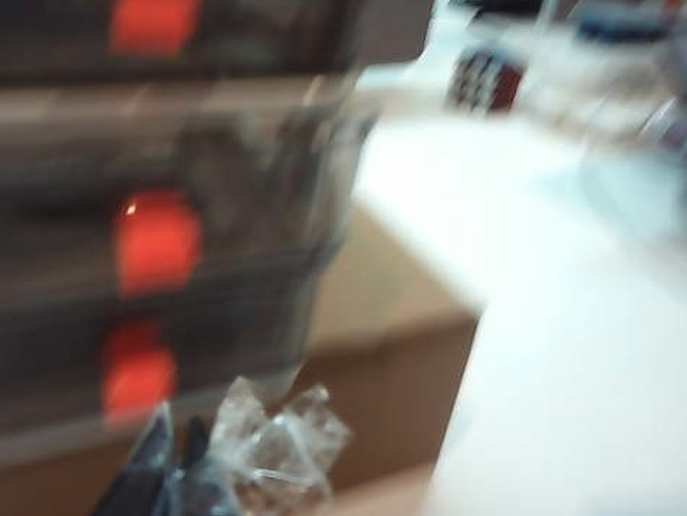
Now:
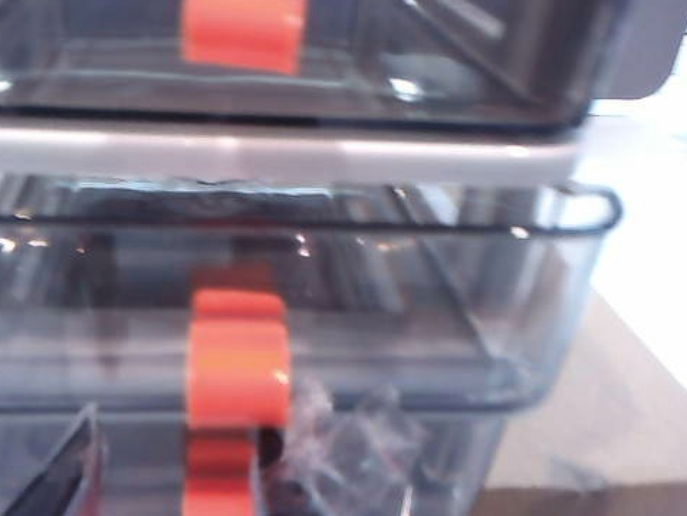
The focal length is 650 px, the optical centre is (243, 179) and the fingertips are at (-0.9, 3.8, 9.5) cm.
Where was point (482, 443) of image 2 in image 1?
[303, 305]
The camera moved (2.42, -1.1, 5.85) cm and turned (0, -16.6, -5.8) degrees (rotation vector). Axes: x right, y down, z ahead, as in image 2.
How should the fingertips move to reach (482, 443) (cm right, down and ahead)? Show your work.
Match in image 1: (303, 305)
Lens distortion: small
With the camera's turn undone = (303, 305) rotated by (0, 16.6, 5.8) degrees = (489, 330)
Disparity in y = 330 − 443 = -113 px
Pixels from centre = 330 − 179 = 151 px
Depth = (focal length × move down − pixels from centre × move ahead) ÷ disparity = (650 × (-1.1) − 151 × 5.85) ÷ (-113) = (-715 − 883.35) ÷ (-113) = -1598.35 ÷ (-113) = 14.1 cm
Right of the camera = (x − centre x) × depth ÷ focal length = (482 − 243) × 14.1 ÷ 650 = 5.2 cm
Down from the camera = (y − centre y) × depth ÷ focal length = (443 − 179) × 14.1 ÷ 650 = 5.7 cm
From the fingertips = (right, down, depth) − fingertips = (5.2, 5.7, 14.1) − (-0.9, 3.8, 9.5) = (6.1, 1.9, 4.6) cm
Between the fingers? no
